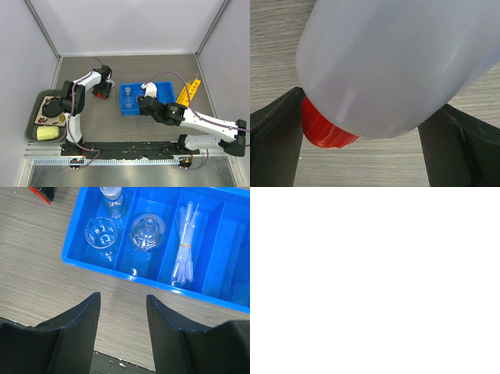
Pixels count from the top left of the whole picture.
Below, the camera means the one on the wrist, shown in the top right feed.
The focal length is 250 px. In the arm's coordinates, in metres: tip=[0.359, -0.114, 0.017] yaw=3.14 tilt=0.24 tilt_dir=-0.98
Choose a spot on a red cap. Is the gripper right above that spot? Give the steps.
Red cap: pixel (320, 130)
Where the gripper would land: (361, 92)
Gap right in the image ≈ -0.014 m
Gap up in the image ≈ 0.010 m (as if seen from straight overhead; perspective puts the point's pixel below the landing spot)
Image right, in the arm's axes = (cos(yaw), sin(yaw)) = (cos(3.14), sin(3.14)) = (-1.000, 0.002)
Image up, in the arm's axes = (-sin(yaw), cos(yaw)) = (-0.002, -1.000)
Move = gap right · image right + gap up · image up = -0.014 · (-1.000, 0.002) + 0.010 · (-0.002, -1.000) = (0.014, -0.010) m
Goal = tip + move = (0.359, -0.114) + (0.014, -0.010) = (0.373, -0.124) m
Distance to move = √(0.014² + (-0.010)²) = 0.017 m
Lined up (within 0.02 m)? 0.017 < 0.02, so yes
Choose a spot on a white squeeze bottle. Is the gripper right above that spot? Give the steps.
White squeeze bottle: pixel (429, 17)
Where the gripper would land: (361, 92)
Gap right in the image ≈ 0.025 m
Gap up in the image ≈ 0.075 m
Image right, in the arm's axes = (cos(yaw), sin(yaw)) = (cos(3.14), sin(3.14)) = (-1.000, 0.002)
Image up, in the arm's axes = (-sin(yaw), cos(yaw)) = (-0.002, -1.000)
Move = gap right · image right + gap up · image up = 0.025 · (-1.000, 0.002) + 0.075 · (-0.002, -1.000) = (-0.025, -0.075) m
Goal = tip + move = (0.359, -0.114) + (-0.025, -0.075) = (0.334, -0.189) m
Distance to move = √((-0.025)² + (-0.075)²) = 0.079 m
Lined up (within 0.02 m)? 0.079 ≥ 0.02, so no
